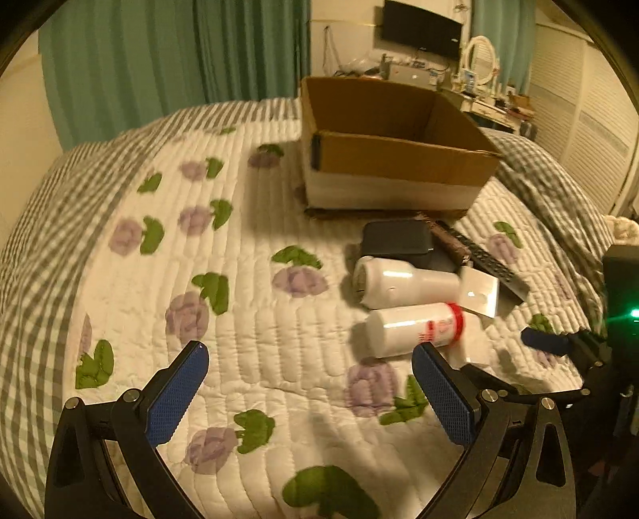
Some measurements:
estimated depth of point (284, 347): 6.6 in
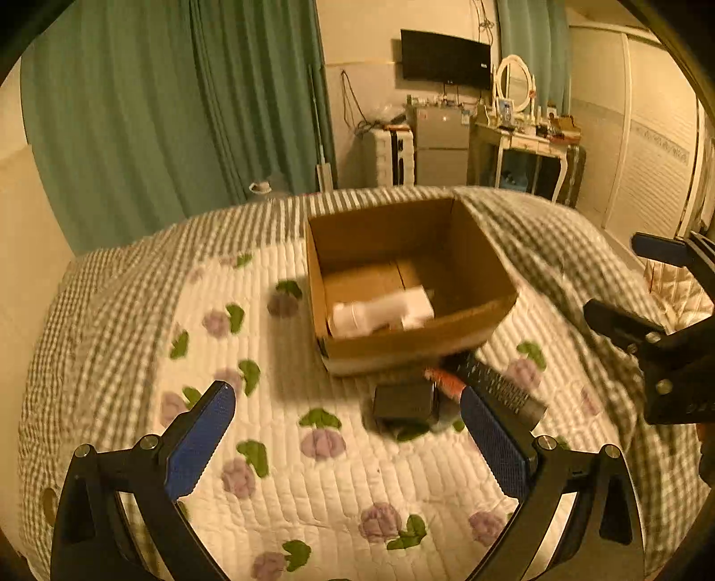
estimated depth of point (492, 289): 11.9 in
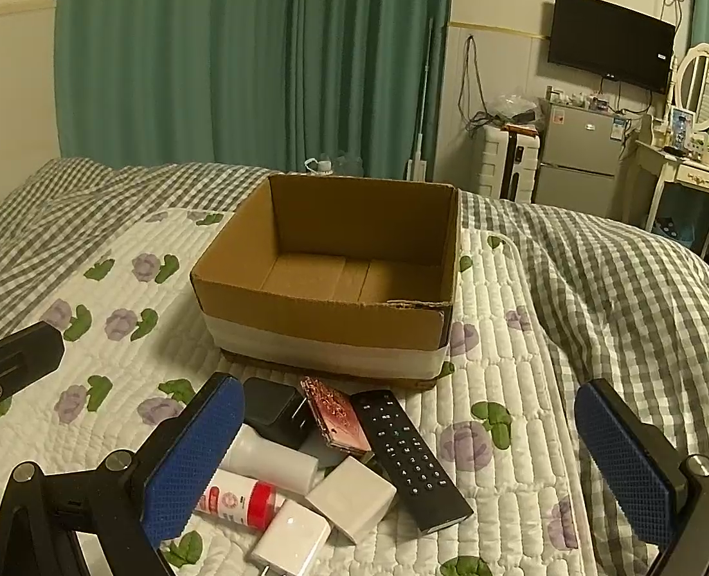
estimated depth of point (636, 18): 52.0 in
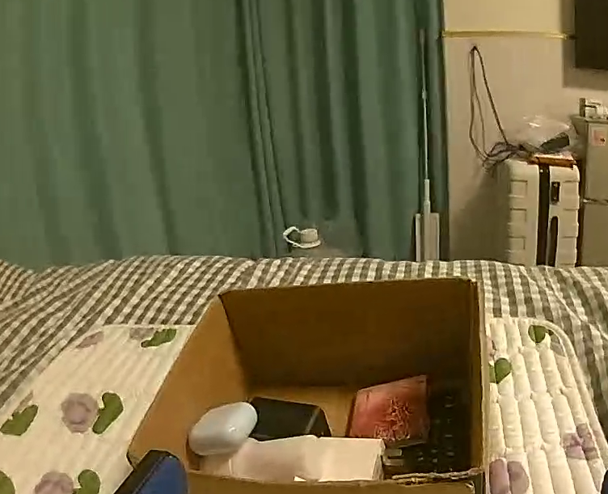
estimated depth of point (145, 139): 63.0 in
